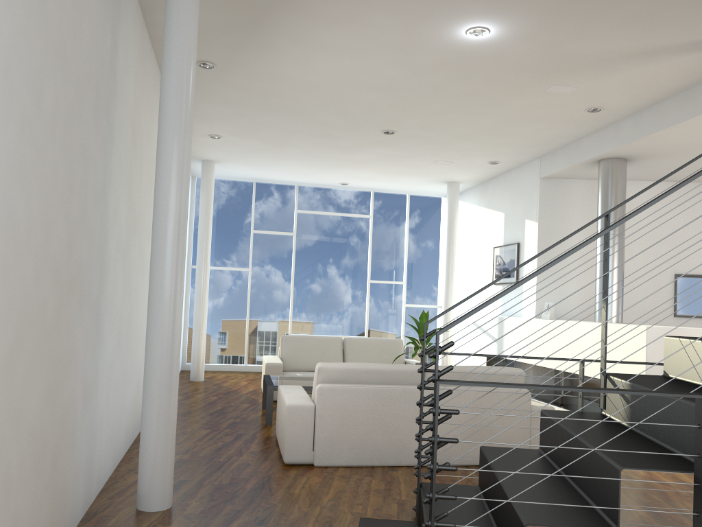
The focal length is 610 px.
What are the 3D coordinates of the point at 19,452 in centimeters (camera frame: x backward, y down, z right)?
(-164, 47, -89)

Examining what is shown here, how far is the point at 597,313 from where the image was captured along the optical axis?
16.5ft

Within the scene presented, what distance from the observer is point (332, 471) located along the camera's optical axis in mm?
3267

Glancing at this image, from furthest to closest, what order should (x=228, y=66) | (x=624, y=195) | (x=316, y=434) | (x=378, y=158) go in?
(x=378, y=158)
(x=624, y=195)
(x=228, y=66)
(x=316, y=434)

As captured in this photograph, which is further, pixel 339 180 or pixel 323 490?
pixel 339 180

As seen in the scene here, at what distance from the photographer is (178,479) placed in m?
3.01

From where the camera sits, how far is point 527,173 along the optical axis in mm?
6134

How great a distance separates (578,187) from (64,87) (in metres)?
5.03

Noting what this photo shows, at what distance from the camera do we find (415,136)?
5.38 meters

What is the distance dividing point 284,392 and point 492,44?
237cm

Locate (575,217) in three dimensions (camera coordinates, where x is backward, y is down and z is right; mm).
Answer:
(-5844, -591, 2159)

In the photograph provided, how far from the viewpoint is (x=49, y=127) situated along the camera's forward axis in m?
1.76

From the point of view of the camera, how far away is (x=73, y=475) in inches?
89.0

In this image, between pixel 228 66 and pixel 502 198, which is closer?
pixel 228 66

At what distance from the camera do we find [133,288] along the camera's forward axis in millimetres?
3432

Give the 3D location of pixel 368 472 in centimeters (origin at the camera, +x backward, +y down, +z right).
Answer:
(-328, 104, 9)

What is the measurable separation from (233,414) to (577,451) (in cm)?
325

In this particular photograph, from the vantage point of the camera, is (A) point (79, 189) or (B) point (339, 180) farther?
(B) point (339, 180)

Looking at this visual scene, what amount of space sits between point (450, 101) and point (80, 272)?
3.07m

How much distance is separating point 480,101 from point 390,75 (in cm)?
80

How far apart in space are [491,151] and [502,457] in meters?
3.97

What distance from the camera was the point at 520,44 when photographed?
11.2 ft

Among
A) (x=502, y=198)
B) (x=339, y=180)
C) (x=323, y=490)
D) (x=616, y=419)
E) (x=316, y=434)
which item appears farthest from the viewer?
(x=339, y=180)
